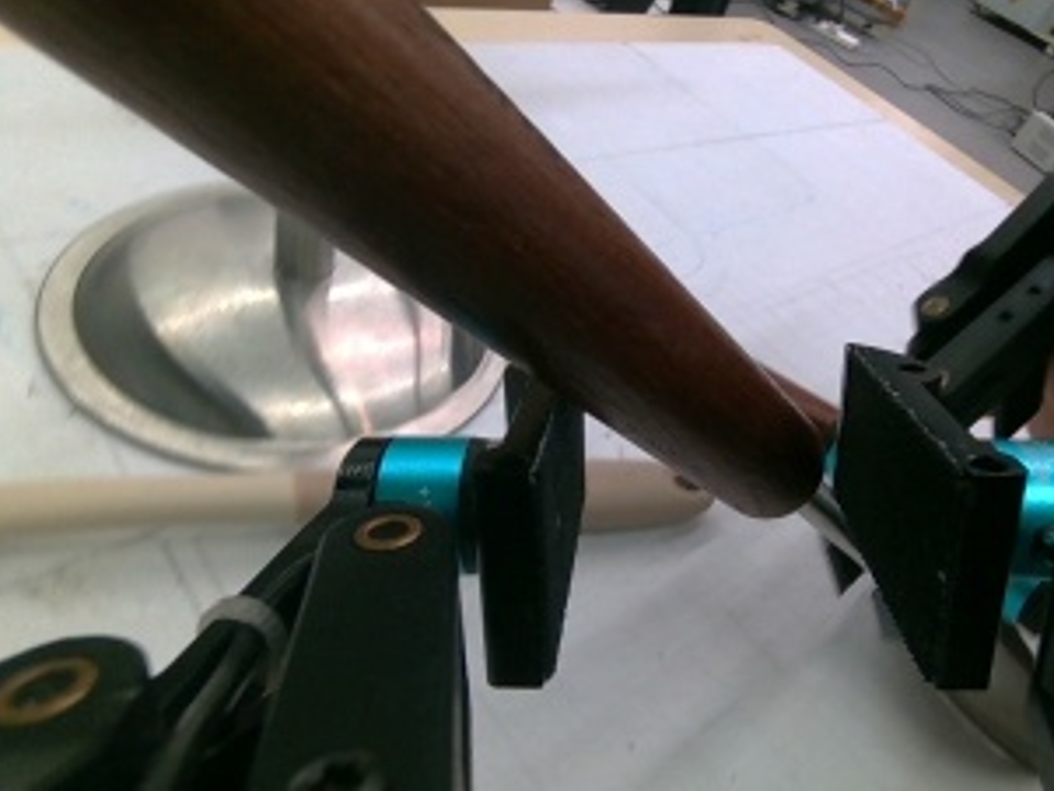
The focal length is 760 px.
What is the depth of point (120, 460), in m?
0.208
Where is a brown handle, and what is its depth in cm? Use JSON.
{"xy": [271, 50], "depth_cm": 5.2}
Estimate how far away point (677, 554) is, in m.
0.247
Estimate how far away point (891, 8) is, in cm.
298.7
